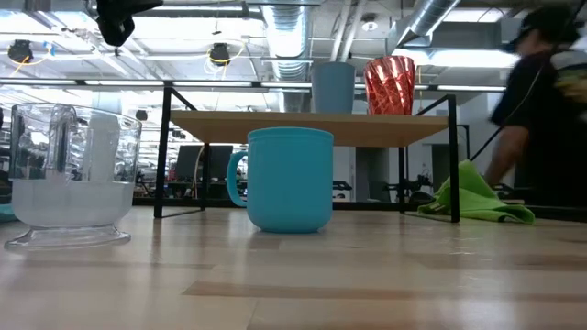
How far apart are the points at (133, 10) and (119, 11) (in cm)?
1.8
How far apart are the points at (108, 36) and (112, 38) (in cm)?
0.6
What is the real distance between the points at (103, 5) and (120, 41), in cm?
5.4
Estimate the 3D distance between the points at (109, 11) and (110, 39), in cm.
4.9
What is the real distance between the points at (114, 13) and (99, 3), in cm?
2.6
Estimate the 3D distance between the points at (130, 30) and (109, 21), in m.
0.047
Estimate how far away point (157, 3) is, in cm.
42.4
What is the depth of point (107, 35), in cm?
44.9
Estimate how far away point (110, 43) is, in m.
0.461
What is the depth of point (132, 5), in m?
0.420
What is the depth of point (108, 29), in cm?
44.1
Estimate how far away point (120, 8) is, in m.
0.419
